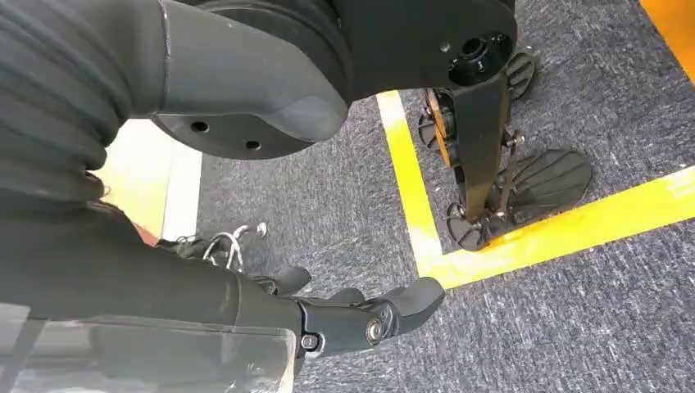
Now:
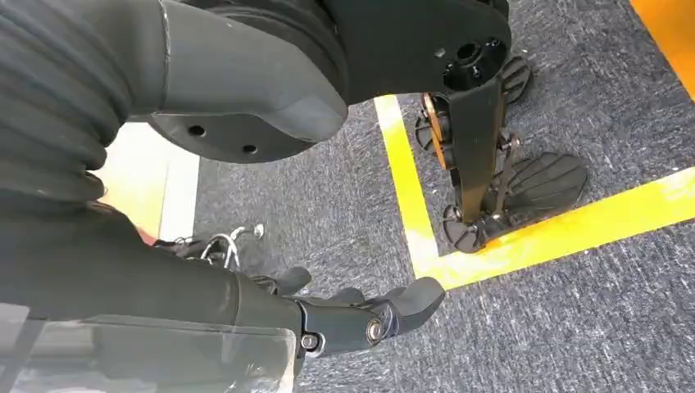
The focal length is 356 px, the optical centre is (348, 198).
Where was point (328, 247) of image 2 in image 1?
[331, 246]
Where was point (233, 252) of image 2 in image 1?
[236, 251]
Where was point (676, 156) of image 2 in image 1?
[683, 153]
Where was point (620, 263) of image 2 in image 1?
[626, 260]
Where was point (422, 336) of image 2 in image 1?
[426, 335]
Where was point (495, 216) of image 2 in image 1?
[499, 214]
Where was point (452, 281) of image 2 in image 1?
[456, 279]
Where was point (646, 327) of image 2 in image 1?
[653, 325]
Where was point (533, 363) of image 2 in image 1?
[537, 361]
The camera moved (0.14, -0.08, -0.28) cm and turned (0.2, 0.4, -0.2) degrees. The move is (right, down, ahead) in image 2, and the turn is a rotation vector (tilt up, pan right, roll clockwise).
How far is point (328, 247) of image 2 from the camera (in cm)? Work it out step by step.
Same point in image 1: (331, 246)
Lens distortion: small
Corrected for the turn = (331, 246) rotated by (-0.2, -0.4, 0.2) degrees = (328, 247)
Parallax in x = 328 - 328 = 0 px, too small to triangulate
Estimated depth ≈ 101.1 cm
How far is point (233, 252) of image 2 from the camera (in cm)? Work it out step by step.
Same point in image 1: (236, 251)
Lens distortion: small
Corrected for the turn = (236, 251) rotated by (-0.2, -0.4, 0.2) degrees = (233, 252)
Parallax in x = 233 - 233 = 0 px, too small to triangulate
Estimated depth ≈ 128.3 cm
